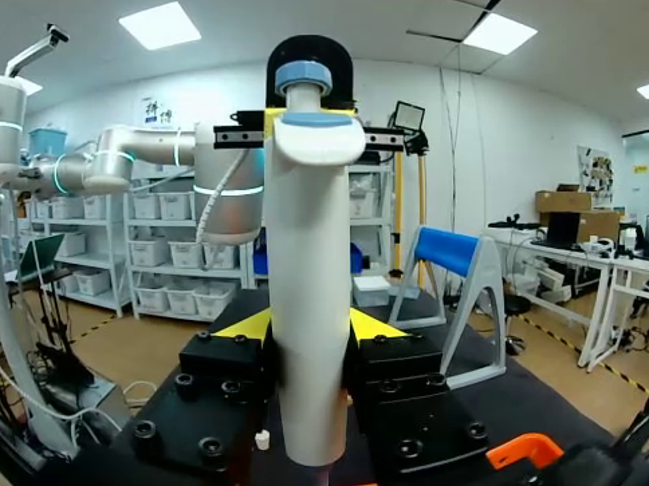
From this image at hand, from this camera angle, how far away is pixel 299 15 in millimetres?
1738

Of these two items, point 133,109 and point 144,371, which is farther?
point 133,109

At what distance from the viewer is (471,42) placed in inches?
75.37

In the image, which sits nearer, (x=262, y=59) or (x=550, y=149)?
(x=262, y=59)

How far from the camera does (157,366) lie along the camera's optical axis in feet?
5.18

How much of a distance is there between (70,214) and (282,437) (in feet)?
10.87

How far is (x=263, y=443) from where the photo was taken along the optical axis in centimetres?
30.2

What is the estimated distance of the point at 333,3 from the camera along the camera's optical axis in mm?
1574

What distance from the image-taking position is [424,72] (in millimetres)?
2556

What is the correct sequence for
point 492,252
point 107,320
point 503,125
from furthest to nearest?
point 503,125
point 107,320
point 492,252

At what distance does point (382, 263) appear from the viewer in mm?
2594

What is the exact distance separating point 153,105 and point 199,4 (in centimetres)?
147.3

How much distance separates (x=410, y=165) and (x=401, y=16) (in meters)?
1.43

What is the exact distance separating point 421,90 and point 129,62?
320.7 cm

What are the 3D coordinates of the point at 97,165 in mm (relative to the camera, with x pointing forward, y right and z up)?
(547, -600, 185)

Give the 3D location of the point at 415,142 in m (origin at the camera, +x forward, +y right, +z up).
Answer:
(2.217, 0.781, 0.839)

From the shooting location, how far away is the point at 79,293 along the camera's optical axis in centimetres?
225.3

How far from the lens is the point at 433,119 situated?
2.62 m

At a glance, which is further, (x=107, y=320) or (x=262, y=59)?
(x=262, y=59)

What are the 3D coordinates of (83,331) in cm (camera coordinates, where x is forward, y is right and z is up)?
(175.2, -211.1, -88.3)

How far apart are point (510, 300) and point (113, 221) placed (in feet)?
11.57

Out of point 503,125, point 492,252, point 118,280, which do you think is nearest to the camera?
point 492,252

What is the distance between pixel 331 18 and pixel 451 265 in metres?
2.29
